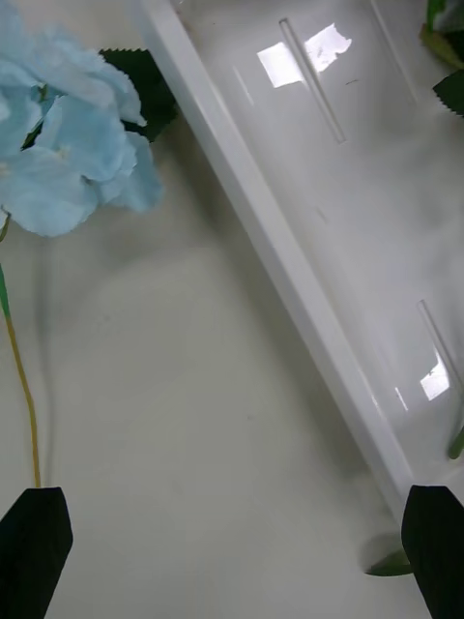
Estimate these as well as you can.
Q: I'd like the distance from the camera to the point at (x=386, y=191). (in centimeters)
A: 21.6 cm
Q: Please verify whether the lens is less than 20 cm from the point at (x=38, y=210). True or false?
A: true
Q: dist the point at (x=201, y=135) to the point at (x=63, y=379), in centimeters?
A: 15.8 cm
